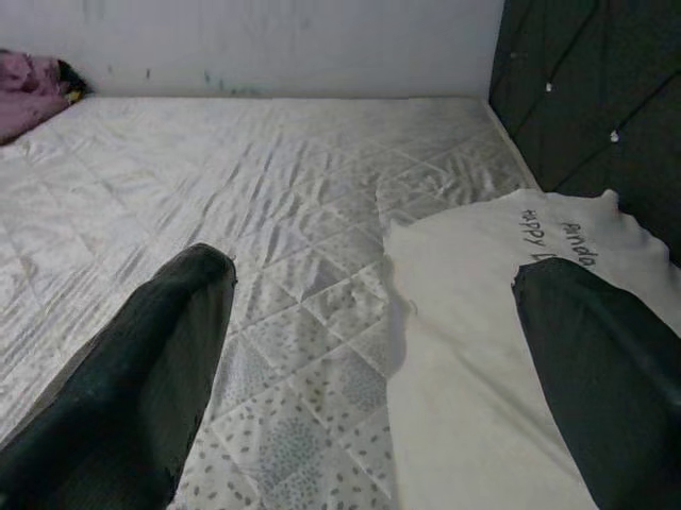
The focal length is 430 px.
**Question:** Measure how far the pillow located at (479, 320) and pixel (459, 177) are from each other. I need it in millimetres. Roughly is fine. Return JSON.
**Answer:** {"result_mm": 590}

**Question:** From where the camera stands, is pixel (69, 87) or pixel (491, 420) closer? Return JSON.
**Answer:** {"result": "pixel (491, 420)"}

**Question:** Figure out whether pixel (459, 177) or the pillow located at (479, 320) is nearer the camera. Return JSON.
**Answer:** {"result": "pillow located at (479, 320)"}

**Question:** In this image, is pixel (475, 270) over 590 millimetres away from the camera? Return JSON.
**Answer:** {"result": false}

